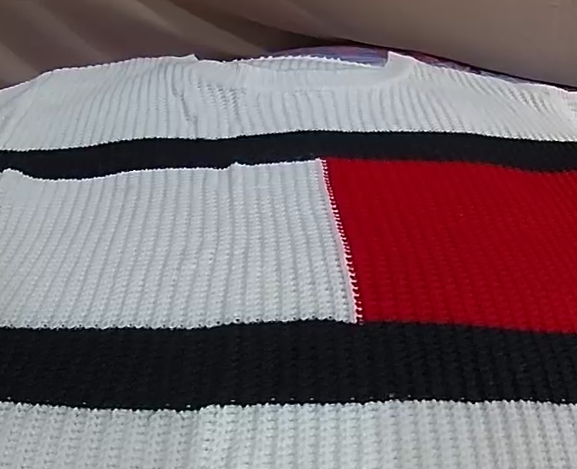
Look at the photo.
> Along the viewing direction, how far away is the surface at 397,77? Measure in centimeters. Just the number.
59.7
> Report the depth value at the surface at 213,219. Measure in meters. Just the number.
0.365
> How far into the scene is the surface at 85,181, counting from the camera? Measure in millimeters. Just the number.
399
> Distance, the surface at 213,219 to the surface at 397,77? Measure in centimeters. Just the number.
34.2
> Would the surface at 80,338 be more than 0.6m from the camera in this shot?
Nope.
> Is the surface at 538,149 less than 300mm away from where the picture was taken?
Nope.
